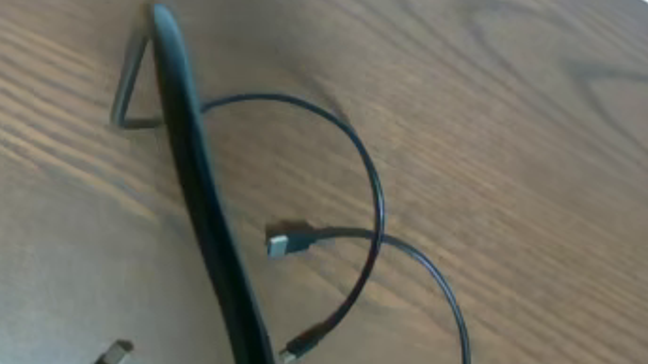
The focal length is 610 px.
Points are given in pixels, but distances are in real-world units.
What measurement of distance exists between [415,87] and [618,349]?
0.26 metres

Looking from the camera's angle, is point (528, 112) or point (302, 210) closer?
point (302, 210)

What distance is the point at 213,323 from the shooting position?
37.6cm

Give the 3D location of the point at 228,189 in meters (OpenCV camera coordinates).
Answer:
(-0.063, 0.005, 0.398)

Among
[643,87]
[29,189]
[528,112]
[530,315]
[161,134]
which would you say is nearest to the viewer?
[29,189]

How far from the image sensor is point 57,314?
0.34 metres

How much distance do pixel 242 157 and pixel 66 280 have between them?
135 millimetres

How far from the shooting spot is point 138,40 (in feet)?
1.31

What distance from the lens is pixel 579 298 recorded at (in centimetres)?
47.6

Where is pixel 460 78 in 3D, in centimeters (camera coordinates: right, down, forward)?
(10.3, -7.8, 48.3)

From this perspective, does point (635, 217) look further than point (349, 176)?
Yes

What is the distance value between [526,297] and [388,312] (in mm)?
113

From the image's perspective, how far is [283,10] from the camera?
0.44 meters

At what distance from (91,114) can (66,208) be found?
6.2 cm

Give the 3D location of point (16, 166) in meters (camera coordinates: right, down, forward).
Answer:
(-0.185, -0.009, 0.355)

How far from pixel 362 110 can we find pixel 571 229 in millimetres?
191

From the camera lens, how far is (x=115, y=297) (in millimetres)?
359

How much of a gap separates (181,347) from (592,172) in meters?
0.35

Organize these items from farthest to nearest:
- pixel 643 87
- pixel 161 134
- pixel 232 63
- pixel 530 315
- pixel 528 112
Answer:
pixel 643 87
pixel 528 112
pixel 530 315
pixel 232 63
pixel 161 134

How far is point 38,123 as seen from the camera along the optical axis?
36.6 cm

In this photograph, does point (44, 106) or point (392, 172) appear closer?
point (44, 106)

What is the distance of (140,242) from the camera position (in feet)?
1.22

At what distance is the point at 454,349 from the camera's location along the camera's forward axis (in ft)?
1.41
